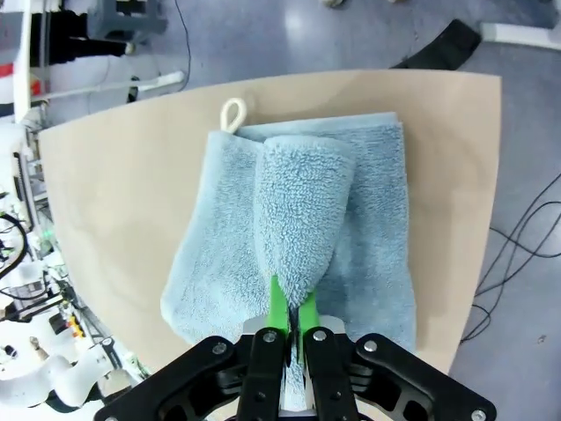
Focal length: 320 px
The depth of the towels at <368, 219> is 19.2 cm.
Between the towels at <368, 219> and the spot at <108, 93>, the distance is 273.2 cm.
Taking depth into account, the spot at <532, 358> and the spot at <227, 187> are 133.8 cm apart.
